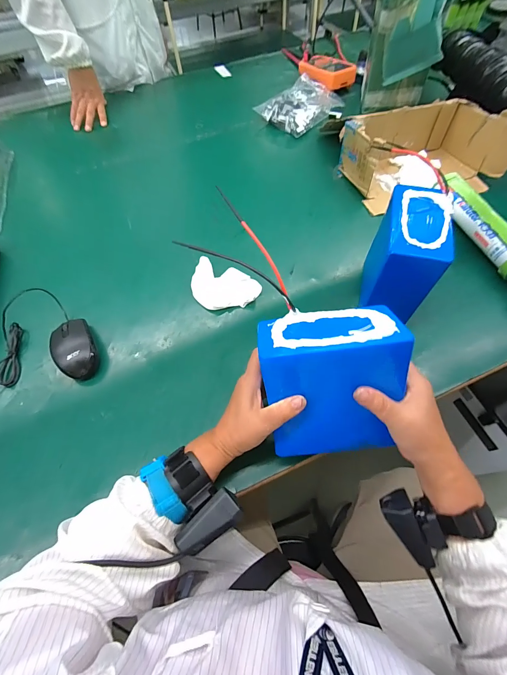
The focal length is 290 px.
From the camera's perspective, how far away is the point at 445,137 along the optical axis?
655 mm

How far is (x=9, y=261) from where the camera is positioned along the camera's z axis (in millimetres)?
571

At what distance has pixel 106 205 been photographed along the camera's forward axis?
2.142ft

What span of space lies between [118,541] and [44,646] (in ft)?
0.294

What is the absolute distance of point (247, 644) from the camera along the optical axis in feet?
0.700

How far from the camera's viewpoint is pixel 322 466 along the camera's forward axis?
102.2 cm

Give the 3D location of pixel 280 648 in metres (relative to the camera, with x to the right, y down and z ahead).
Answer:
(0.020, 0.238, 0.224)

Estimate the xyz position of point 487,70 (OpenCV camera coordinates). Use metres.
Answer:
(0.484, -0.553, 0.609)

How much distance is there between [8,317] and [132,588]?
443 millimetres

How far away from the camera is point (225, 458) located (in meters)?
0.327

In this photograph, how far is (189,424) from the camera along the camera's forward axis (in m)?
0.403

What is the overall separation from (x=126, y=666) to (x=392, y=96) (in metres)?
1.060

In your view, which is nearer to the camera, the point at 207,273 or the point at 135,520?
the point at 135,520

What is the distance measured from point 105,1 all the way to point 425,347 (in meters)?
1.174

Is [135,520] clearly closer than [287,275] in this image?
Yes

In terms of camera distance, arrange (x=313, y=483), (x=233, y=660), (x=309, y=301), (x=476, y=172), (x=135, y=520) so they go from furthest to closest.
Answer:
1. (x=313, y=483)
2. (x=476, y=172)
3. (x=309, y=301)
4. (x=135, y=520)
5. (x=233, y=660)

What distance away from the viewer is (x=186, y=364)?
451 millimetres

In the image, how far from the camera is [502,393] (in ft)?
2.269

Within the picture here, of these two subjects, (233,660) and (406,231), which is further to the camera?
(406,231)

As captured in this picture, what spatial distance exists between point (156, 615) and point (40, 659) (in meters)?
0.094

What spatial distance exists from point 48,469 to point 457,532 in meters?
0.473

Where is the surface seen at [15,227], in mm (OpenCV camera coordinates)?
(-499, -231, 616)

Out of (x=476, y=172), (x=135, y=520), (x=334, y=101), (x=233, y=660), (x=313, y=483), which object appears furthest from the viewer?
(x=313, y=483)
